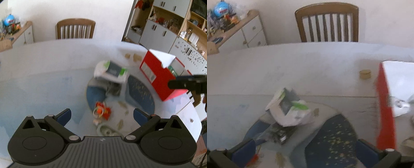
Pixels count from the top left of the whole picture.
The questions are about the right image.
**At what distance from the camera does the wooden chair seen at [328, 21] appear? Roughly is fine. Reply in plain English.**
The range from the camera to the wooden chair seen at [328, 21] is 120 cm.

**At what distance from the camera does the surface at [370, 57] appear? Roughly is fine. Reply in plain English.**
The range from the camera to the surface at [370, 57] is 51 cm.

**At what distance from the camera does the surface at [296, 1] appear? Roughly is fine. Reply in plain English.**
The range from the camera to the surface at [296, 1] is 115 cm.

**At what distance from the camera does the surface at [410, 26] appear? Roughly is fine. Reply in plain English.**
The range from the camera to the surface at [410, 26] is 111 cm.

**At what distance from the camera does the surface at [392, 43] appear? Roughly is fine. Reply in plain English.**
The range from the camera to the surface at [392, 43] is 124 cm.

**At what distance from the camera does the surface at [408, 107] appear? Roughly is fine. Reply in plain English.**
The range from the camera to the surface at [408, 107] is 31 cm.

